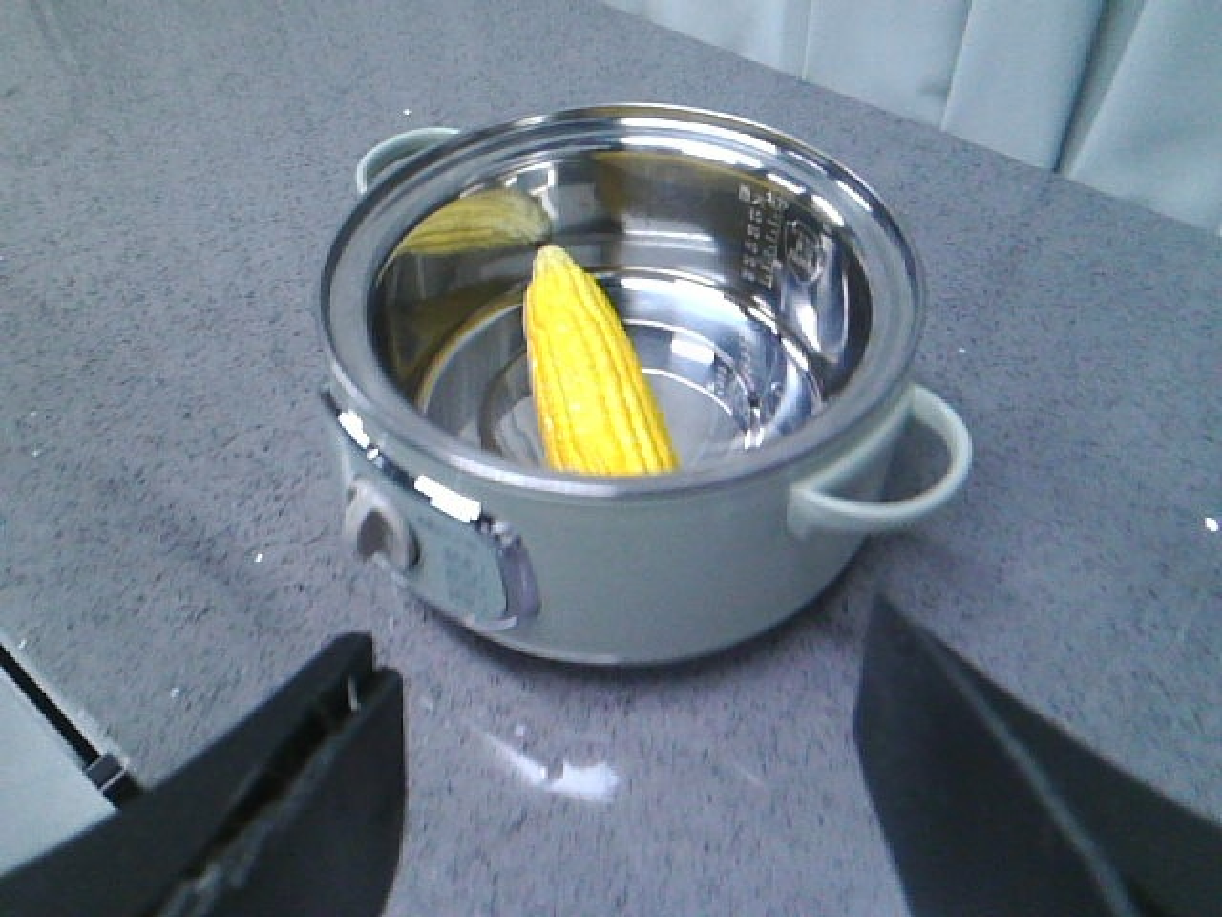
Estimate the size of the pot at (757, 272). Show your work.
True span: about 21.3 cm
Edges: (332, 423), (915, 346)
Span in pixels = sqrt((915 - 332)^2 + (423 - 346)^2) = 588 px
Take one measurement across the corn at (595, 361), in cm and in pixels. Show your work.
True span: about 4.7 cm
Edges: (531, 383), (633, 349)
Span in pixels = sqrt((633 - 531)^2 + (383 - 349)^2) = 108 px
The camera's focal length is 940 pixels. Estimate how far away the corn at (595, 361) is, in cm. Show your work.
Distance from the camera = focal length * true span / span in pixels = 940 * 4.7 / 108 = 40.9 cm
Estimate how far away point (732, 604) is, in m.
0.356
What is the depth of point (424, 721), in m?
0.391
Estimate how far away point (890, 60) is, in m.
0.665
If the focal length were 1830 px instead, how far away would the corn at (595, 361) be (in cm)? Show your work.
Distance from the camera = focal length * true span / span in pixels = 1830 * 4.7 / 108 = 79.6 cm
